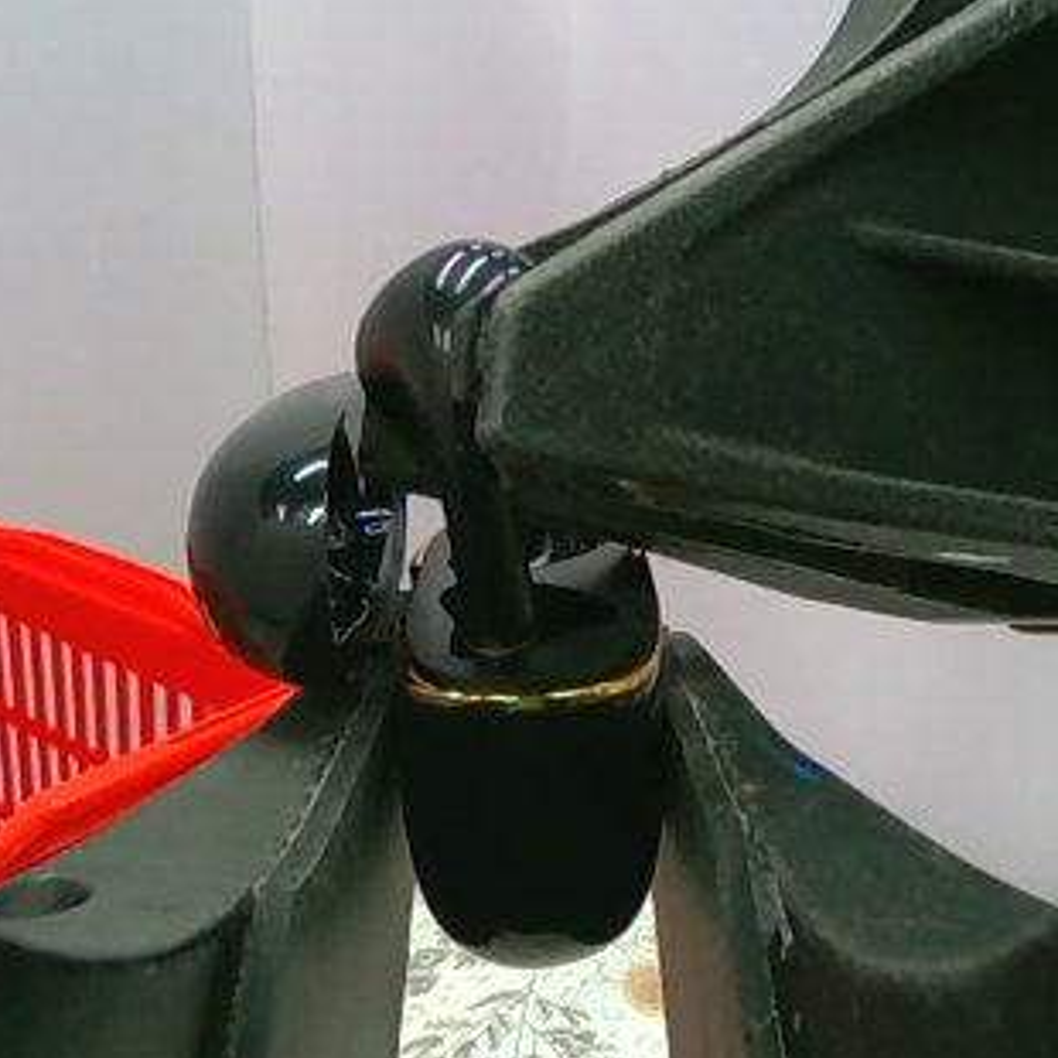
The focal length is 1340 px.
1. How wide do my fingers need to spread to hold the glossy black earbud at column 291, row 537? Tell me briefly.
1.9 centimetres wide.
